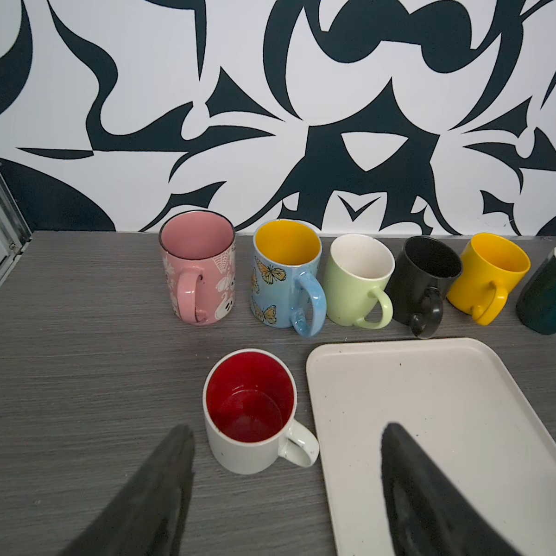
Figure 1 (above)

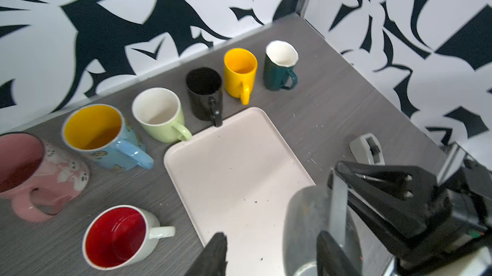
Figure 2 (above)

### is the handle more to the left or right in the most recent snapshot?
left

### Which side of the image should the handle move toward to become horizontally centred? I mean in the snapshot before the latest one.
left

